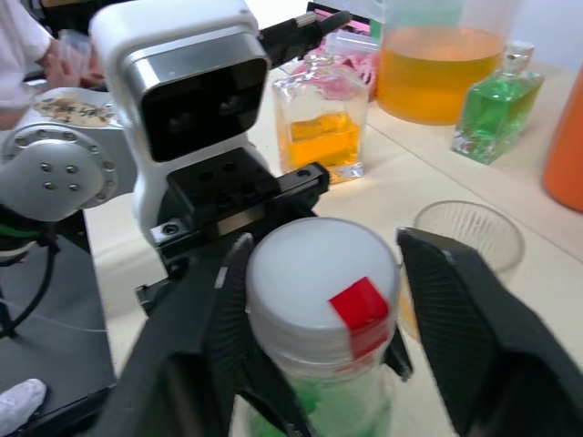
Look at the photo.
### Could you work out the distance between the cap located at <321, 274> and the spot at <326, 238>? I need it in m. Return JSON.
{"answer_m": 0.013}

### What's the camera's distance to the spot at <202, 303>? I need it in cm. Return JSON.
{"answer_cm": 6.4}

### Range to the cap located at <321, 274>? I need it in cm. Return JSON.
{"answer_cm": 9.2}

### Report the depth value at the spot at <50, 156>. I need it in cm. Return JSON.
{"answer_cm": 18.0}

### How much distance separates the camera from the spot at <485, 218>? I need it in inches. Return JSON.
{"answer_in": 9.8}

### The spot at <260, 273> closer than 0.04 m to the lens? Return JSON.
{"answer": false}

